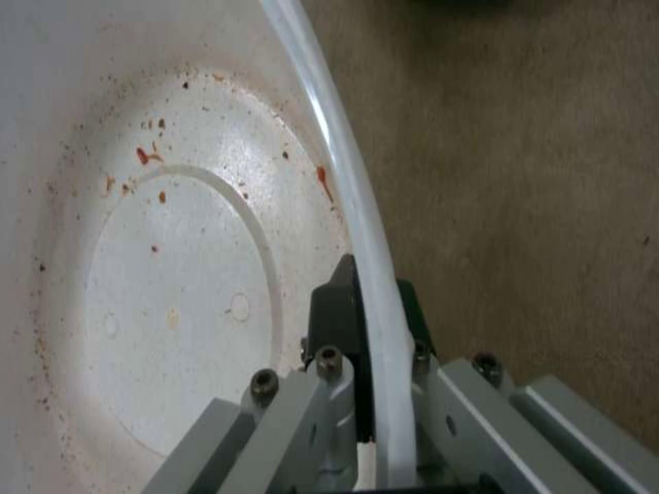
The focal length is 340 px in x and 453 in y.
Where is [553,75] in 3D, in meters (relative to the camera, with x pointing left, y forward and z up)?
(-0.385, 0.563, 0.220)

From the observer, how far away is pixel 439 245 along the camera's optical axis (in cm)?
67.6

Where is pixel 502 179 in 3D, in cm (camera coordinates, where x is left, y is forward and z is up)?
(-32.5, 61.7, 9.4)

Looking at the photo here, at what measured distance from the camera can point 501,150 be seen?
24.03 inches

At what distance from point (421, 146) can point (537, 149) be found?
203 mm

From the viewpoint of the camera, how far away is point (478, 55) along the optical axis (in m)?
0.599

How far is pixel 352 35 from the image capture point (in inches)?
26.26

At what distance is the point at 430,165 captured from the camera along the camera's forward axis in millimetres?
657

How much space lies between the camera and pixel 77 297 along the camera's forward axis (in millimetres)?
201

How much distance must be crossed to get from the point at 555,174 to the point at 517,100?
11.9 centimetres

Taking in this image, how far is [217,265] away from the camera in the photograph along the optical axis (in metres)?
0.185

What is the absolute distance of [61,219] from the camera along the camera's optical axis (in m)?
0.199

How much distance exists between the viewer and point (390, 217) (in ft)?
2.307

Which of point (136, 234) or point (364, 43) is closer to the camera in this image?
point (136, 234)

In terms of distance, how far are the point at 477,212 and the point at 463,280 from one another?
0.106 meters

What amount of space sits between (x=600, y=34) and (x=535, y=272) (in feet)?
1.014

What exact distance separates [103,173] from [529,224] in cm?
65.5

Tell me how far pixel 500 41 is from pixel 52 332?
0.681m

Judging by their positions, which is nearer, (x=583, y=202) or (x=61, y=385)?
(x=61, y=385)

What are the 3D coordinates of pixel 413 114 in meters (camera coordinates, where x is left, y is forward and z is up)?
(-0.169, 0.654, 0.194)

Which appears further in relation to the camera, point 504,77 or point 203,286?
point 504,77
